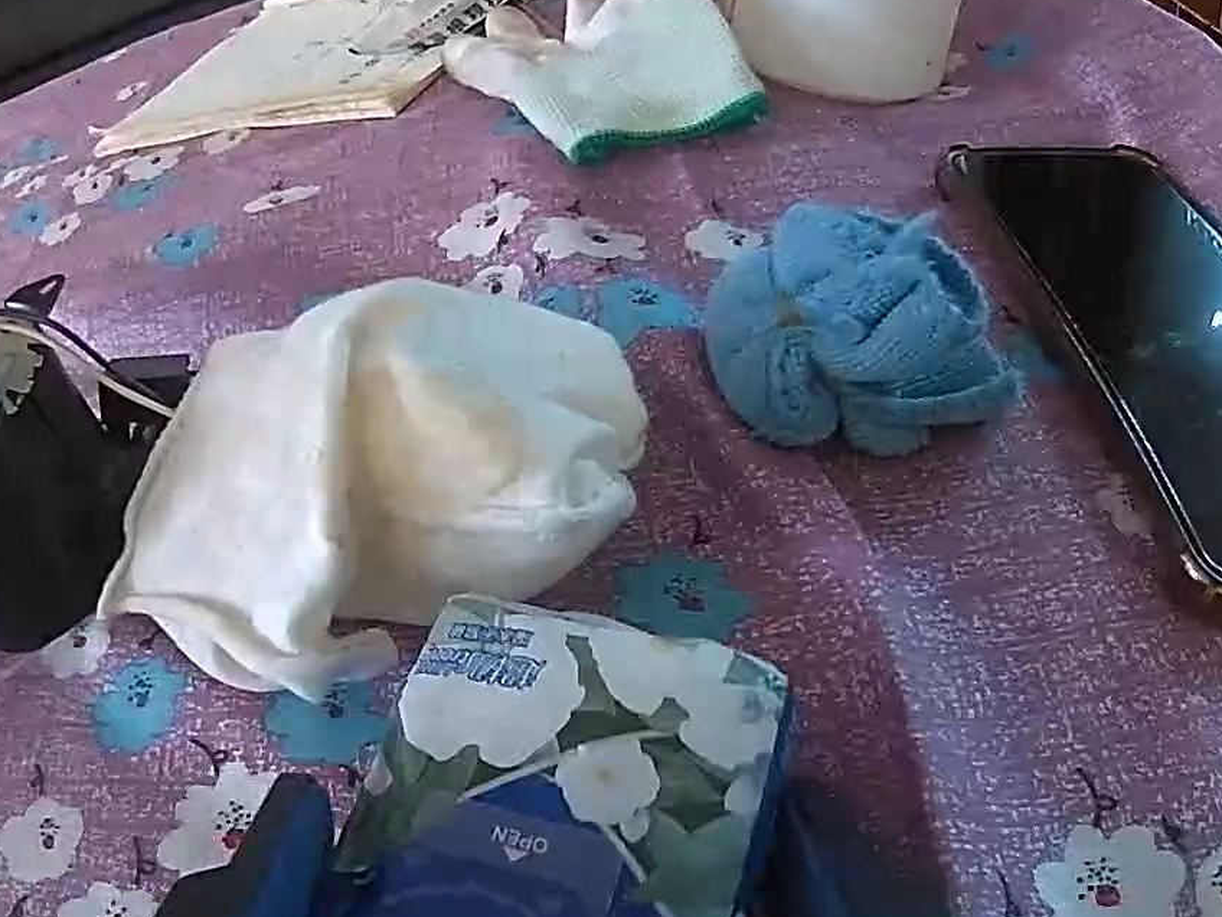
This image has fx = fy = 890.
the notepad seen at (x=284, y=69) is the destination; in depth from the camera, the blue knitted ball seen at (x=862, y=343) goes farther
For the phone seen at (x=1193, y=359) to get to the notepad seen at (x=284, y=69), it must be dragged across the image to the left.
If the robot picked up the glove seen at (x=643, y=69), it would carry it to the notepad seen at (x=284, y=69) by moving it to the left in the frame.
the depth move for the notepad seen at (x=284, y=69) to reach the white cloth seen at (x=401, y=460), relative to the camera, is closer
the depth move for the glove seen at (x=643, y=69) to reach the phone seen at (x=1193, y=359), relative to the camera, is closer
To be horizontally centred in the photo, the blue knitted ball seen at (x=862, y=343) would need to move left.
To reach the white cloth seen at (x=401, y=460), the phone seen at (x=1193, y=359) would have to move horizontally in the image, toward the left.
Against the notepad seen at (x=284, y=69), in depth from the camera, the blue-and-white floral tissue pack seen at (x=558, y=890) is closer.
